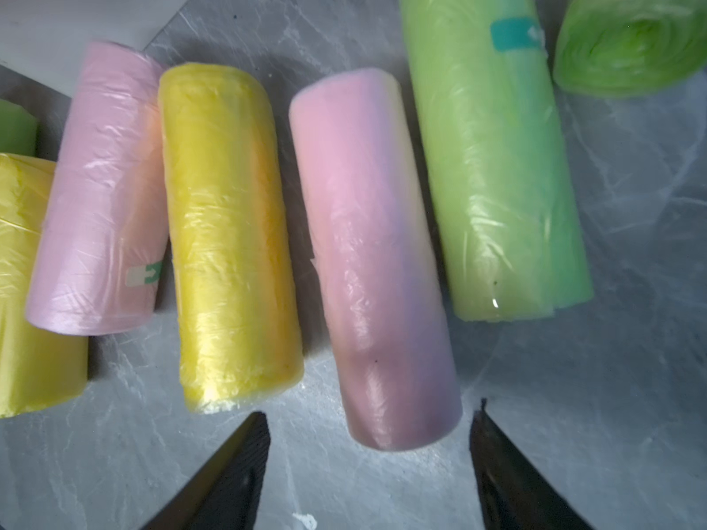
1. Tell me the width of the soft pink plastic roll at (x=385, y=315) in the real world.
4.4cm.
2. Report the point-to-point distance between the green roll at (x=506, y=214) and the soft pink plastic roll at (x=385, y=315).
5.1cm.
